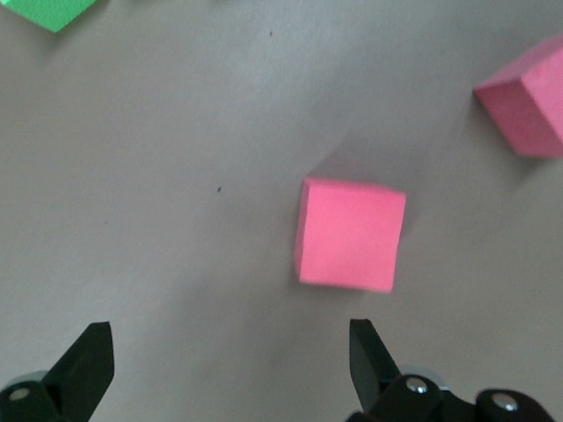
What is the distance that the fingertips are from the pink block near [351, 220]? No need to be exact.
113mm
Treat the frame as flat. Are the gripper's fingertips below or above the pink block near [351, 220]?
below
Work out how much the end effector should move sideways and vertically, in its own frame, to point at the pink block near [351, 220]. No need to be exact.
right 69mm / up 25mm
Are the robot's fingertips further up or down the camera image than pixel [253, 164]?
down
